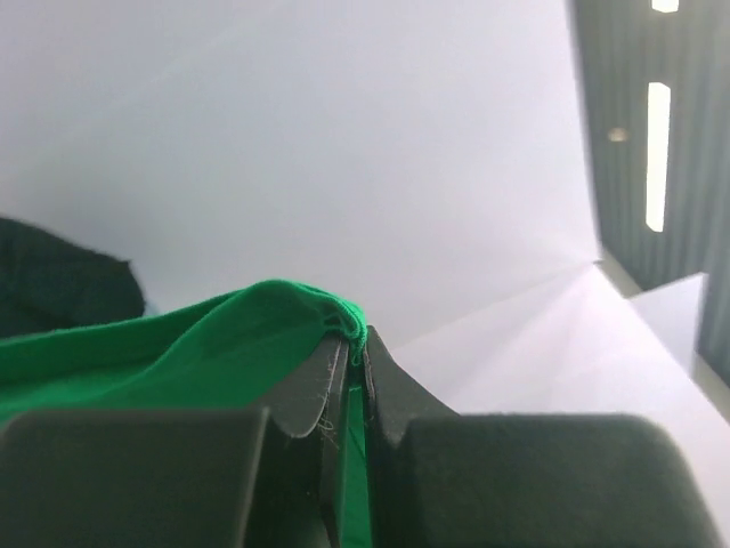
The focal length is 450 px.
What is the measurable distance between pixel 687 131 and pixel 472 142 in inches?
85.13

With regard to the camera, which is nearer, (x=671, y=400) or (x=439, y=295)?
(x=671, y=400)

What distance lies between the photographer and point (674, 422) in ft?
2.67

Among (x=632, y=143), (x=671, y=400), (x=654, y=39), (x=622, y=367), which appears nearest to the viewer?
(x=671, y=400)

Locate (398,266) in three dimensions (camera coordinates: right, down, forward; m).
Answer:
(0.095, -0.026, 0.995)

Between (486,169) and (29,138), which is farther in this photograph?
(486,169)

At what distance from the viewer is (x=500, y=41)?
0.71 m

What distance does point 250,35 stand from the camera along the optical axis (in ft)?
2.08

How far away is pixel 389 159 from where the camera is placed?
811 millimetres

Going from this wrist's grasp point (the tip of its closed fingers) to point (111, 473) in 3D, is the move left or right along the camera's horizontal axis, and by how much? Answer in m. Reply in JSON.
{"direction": "left", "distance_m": 0.016}

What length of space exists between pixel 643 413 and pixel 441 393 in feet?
1.32

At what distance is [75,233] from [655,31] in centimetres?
268.7

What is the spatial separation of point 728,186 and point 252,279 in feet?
8.00

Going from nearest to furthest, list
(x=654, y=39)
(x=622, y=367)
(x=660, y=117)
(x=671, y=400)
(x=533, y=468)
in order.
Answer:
(x=533, y=468) < (x=671, y=400) < (x=622, y=367) < (x=654, y=39) < (x=660, y=117)

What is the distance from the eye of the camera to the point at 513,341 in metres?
1.05

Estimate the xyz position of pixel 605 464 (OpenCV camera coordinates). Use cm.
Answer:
(1.8, 1.3, 3.1)

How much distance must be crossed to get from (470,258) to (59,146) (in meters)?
0.81

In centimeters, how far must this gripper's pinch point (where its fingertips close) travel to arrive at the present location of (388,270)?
84.9

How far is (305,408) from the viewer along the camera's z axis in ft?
0.26

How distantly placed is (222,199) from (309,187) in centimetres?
15.6

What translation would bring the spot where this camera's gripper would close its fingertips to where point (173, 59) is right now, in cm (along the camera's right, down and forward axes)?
(-26.0, -33.0, 48.6)

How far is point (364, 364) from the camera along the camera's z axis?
0.11 metres

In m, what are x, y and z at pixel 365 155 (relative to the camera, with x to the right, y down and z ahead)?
(0.017, -0.218, 0.797)

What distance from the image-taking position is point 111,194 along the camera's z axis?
75.1cm

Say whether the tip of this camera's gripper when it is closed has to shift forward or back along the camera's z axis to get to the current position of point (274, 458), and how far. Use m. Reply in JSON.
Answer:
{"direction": "back", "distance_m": 0.112}

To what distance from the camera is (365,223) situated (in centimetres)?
89.7

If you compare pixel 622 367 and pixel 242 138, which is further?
pixel 622 367
